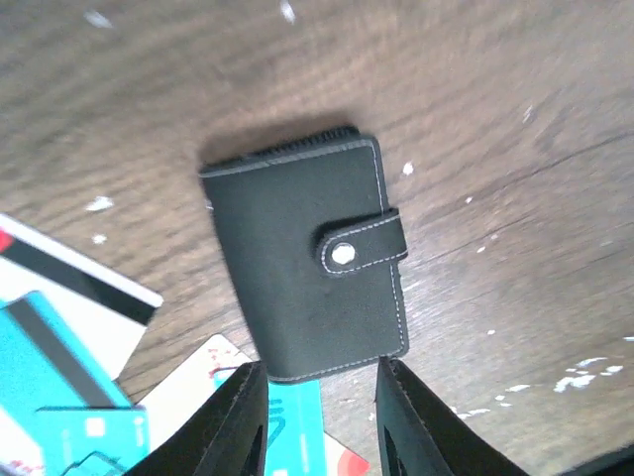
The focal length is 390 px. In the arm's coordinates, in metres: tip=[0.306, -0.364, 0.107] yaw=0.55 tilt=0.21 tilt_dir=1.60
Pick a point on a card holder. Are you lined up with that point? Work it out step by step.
Card holder: at (309, 228)
Going straight down, the gripper lands at: (303, 276)
Error right in the picture ≈ 0.003 m
Error up in the picture ≈ 0.022 m
Picture right, in the arm's axes = (cos(yaw), sin(yaw)) = (cos(0.55), sin(0.55)) = (0.853, 0.523)
Picture up, in the arm's axes = (-sin(yaw), cos(yaw)) = (-0.523, 0.853)
Move = error right × picture right + error up × picture up = 0.003 × (0.853, 0.523) + 0.022 × (-0.523, 0.853) = (-0.009, 0.020) m
Target = tip + move = (0.306, -0.364) + (-0.009, 0.020) = (0.297, -0.344) m
Distance to move = √((-0.009)² + 0.020²) = 0.022 m
Lined up (within 0.02 m)? 0.022 ≥ 0.02, so no
